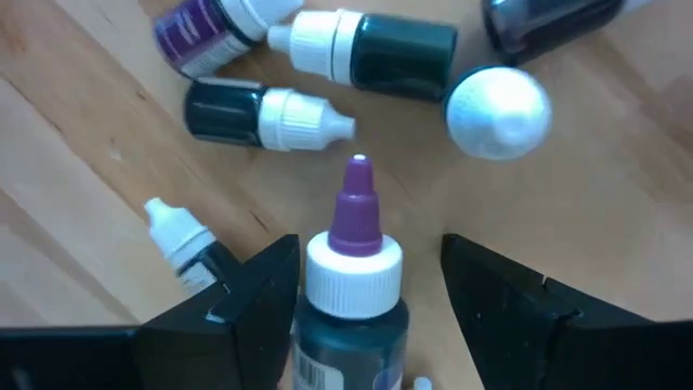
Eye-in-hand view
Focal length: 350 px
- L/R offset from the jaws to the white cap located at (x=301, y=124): left 0.02 m
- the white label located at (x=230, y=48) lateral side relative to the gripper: left
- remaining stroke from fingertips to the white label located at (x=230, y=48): 0.01 m
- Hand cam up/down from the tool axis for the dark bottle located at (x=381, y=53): up
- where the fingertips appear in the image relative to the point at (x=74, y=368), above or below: above
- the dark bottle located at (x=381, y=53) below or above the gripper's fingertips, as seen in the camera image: above
